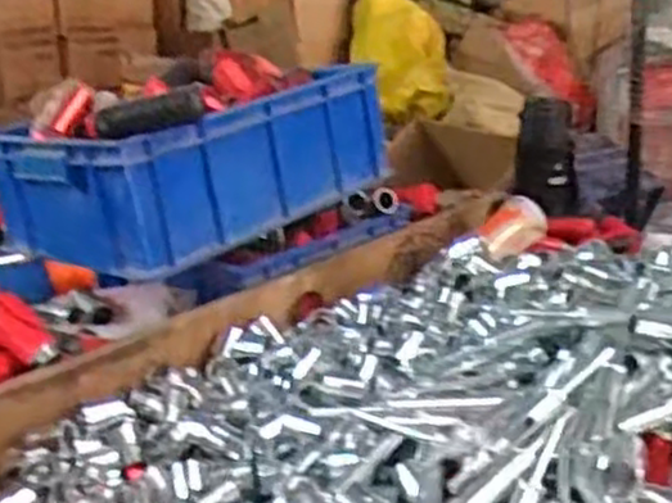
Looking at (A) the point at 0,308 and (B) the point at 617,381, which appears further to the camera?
(A) the point at 0,308

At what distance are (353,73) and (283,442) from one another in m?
0.540

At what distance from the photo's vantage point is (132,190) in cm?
89.0

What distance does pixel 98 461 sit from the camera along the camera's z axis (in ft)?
2.493

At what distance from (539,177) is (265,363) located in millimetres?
662

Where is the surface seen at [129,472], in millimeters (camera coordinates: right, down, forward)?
(-170, 182, 765)

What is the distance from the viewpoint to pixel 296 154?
1.048 m

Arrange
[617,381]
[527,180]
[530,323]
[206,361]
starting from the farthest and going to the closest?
[527,180] → [206,361] → [530,323] → [617,381]

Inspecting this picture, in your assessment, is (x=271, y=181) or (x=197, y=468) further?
(x=271, y=181)

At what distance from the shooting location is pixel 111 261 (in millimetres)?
968

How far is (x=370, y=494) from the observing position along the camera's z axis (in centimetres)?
64.0

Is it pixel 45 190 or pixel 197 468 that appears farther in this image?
pixel 45 190

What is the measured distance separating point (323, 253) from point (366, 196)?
139 mm

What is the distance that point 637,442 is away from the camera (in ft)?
1.920

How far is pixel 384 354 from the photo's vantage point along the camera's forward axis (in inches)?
33.10

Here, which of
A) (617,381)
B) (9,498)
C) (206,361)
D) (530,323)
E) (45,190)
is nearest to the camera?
(617,381)

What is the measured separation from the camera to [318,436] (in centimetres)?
71.3

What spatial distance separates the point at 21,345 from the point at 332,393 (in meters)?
0.269

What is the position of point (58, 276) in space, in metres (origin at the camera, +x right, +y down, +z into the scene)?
(-0.341, 0.031, 1.147)

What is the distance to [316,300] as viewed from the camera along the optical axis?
102.9 cm

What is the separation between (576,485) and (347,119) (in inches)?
24.45

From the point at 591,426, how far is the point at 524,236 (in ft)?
2.059

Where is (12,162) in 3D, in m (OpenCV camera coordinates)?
(-0.356, -0.098, 1.028)
